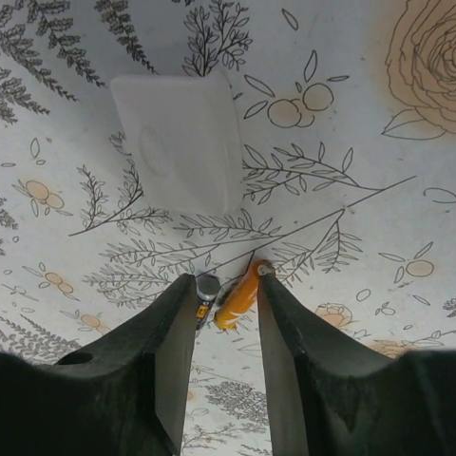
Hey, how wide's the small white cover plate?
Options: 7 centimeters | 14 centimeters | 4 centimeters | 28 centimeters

4 centimeters

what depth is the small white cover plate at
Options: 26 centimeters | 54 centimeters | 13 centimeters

13 centimeters

